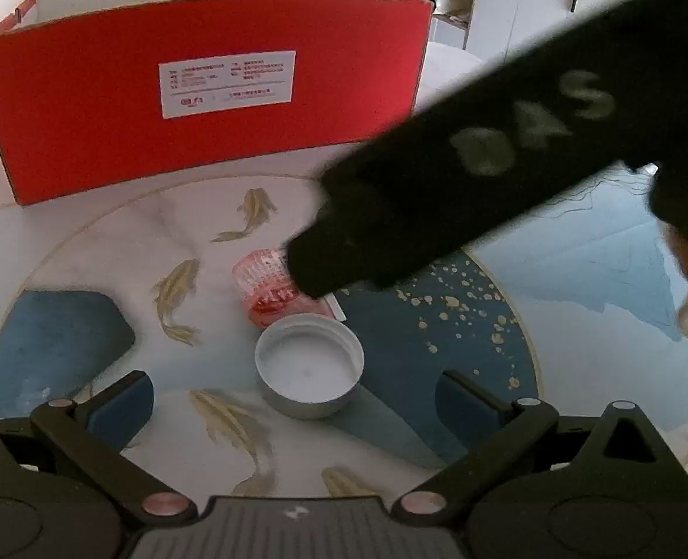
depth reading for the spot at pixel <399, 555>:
5.0 cm
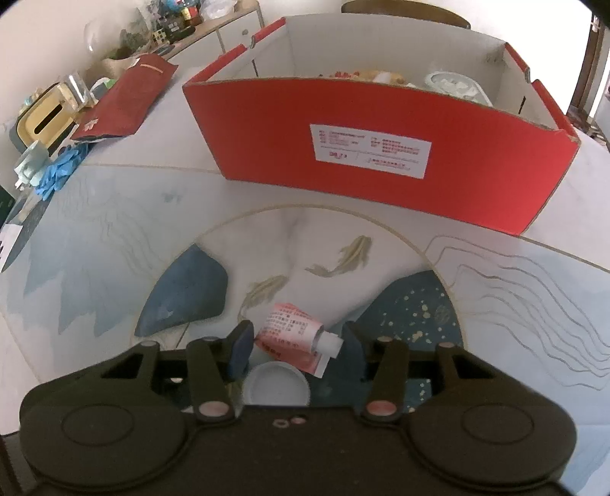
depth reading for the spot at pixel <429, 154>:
15.5 cm
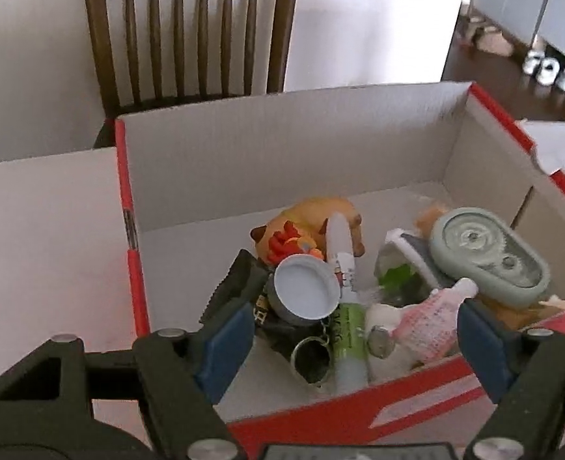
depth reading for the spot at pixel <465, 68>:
222.7 cm
